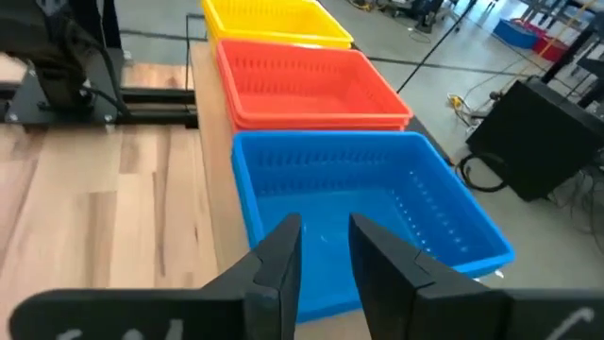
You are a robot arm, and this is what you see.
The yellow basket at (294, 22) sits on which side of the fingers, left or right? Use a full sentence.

Relative to my fingers, the yellow basket at (294, 22) is on my left.

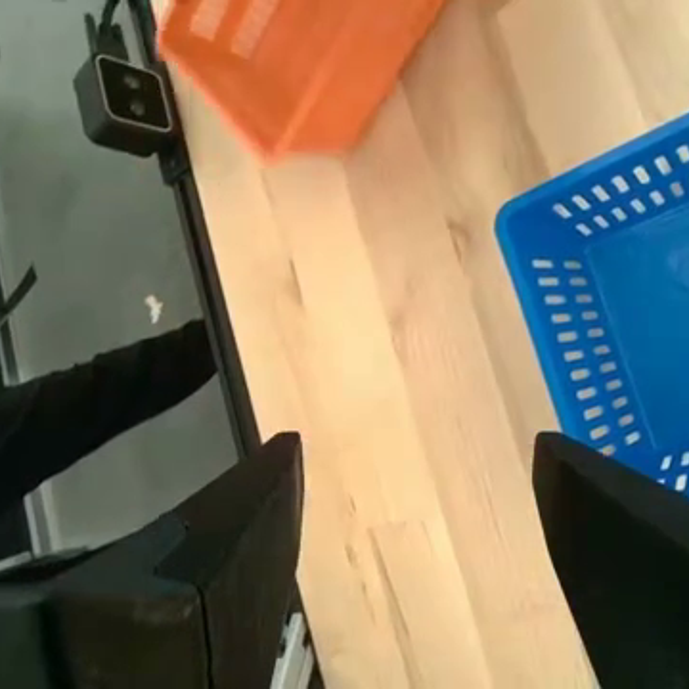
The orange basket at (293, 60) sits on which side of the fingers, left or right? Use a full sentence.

Relative to my fingers, the orange basket at (293, 60) is on my left.

